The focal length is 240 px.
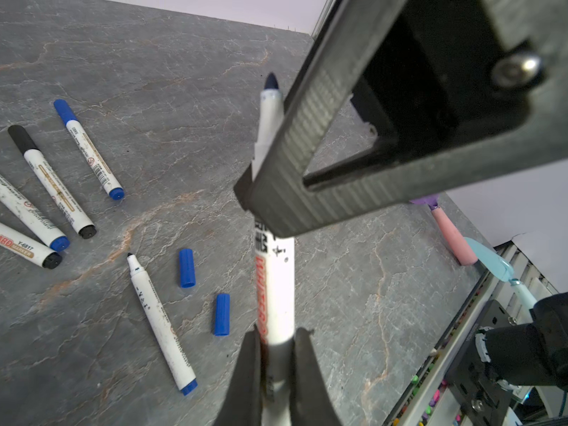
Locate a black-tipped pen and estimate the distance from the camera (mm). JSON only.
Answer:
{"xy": [162, 324], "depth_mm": 197}

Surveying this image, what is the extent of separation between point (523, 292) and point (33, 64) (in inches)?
30.81

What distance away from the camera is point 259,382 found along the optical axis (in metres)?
0.07

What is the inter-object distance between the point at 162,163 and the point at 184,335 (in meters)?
0.19

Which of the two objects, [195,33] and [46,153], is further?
[195,33]

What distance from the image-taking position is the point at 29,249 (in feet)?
0.60

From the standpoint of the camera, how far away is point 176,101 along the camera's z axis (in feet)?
1.14

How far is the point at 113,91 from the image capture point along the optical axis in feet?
1.01

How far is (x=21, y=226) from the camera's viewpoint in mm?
199

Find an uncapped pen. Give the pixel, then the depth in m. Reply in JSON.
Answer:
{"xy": [276, 280], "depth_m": 0.078}

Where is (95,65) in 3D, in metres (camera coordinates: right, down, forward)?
(-0.264, -0.192, 0.317)

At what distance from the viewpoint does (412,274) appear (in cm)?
37.2

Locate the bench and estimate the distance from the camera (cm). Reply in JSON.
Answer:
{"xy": [146, 74], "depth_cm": 35.1}

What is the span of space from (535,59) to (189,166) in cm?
30.6

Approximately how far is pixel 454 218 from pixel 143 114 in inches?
23.07

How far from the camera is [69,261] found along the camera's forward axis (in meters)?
0.20

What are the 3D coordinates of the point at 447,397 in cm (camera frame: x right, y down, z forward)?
(19.1, 20.3, 29.7)

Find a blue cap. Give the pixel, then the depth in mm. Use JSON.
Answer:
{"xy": [186, 268], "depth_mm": 228}

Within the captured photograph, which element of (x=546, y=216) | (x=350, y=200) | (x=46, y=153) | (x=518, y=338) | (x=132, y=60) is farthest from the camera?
(x=546, y=216)

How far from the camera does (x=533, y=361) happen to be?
0.951 ft
